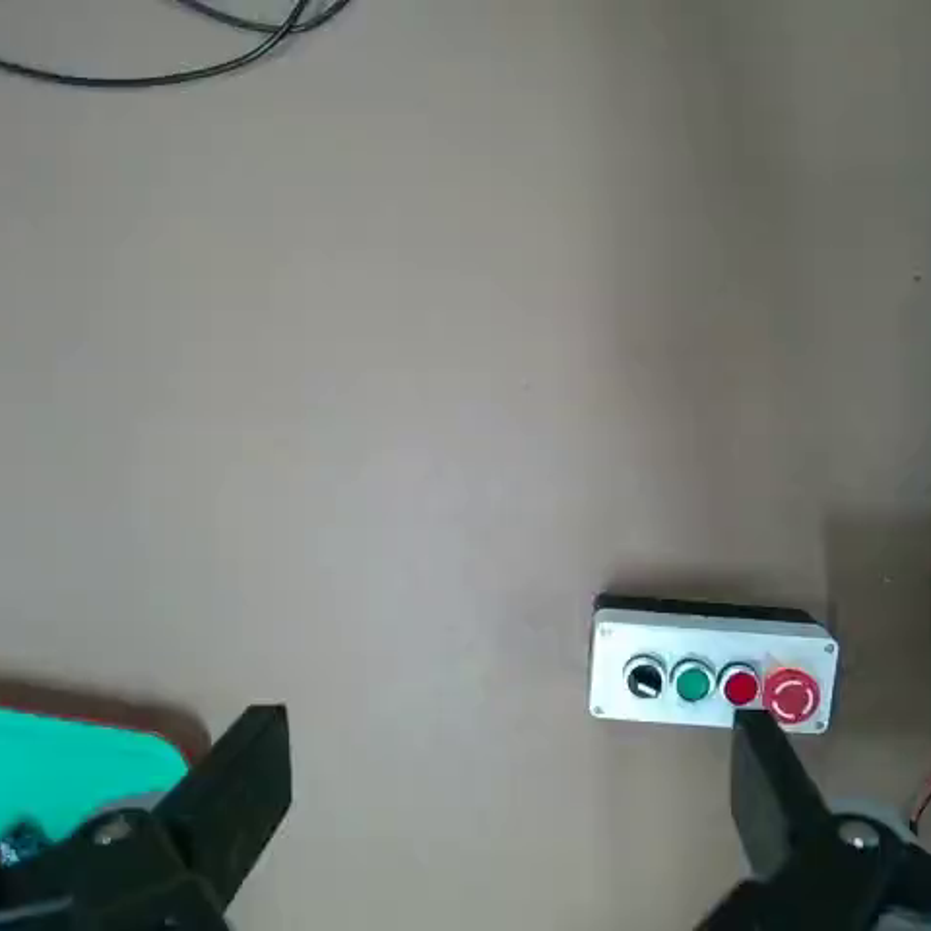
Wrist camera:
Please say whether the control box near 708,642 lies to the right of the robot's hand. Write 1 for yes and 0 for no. 1
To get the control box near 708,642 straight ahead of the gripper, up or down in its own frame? Shift down.
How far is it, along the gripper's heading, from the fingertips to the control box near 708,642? Something like 14.2 inches.
